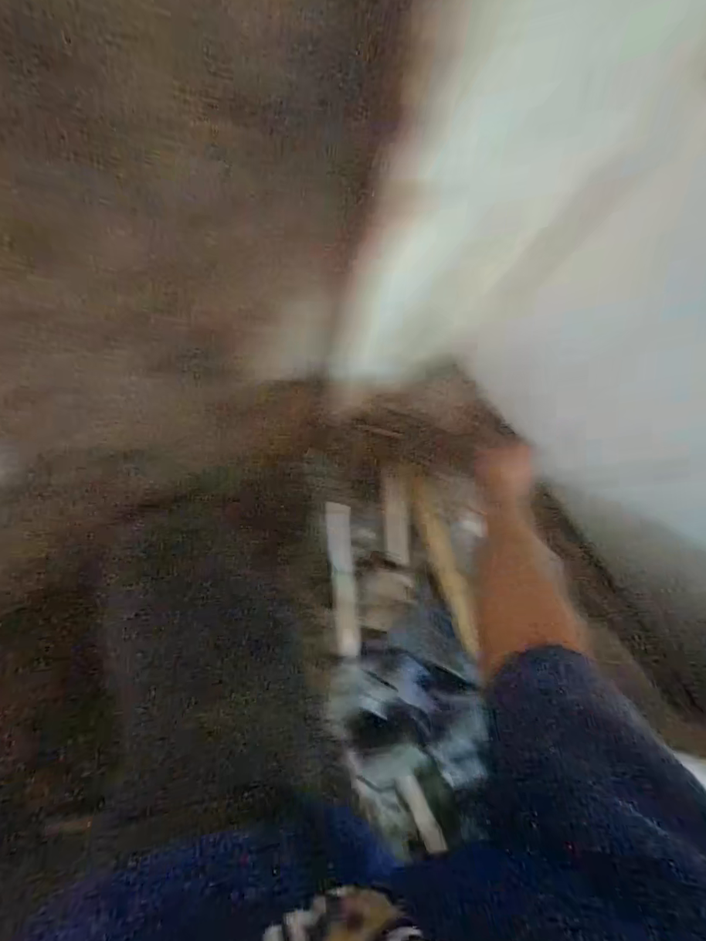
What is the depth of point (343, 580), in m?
0.663
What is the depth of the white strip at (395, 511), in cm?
67.1
